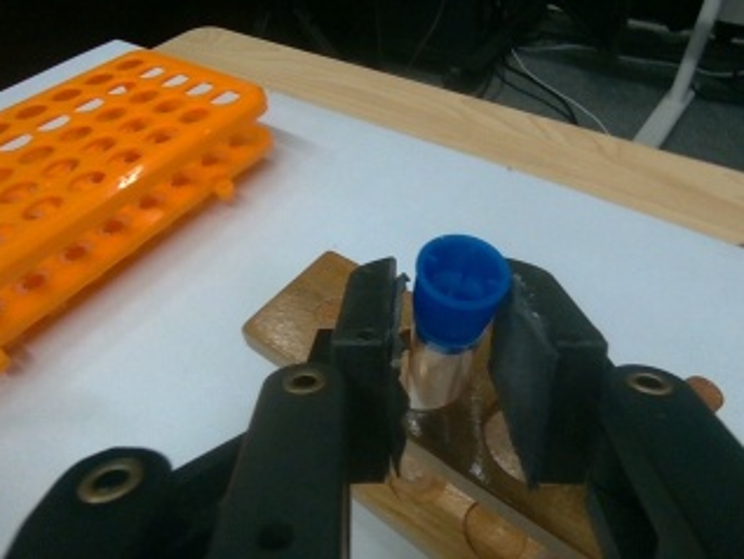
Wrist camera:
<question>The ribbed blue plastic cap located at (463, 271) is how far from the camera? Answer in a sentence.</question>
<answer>I'd say 8 cm.</answer>
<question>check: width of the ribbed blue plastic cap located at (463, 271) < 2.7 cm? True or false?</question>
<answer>true</answer>
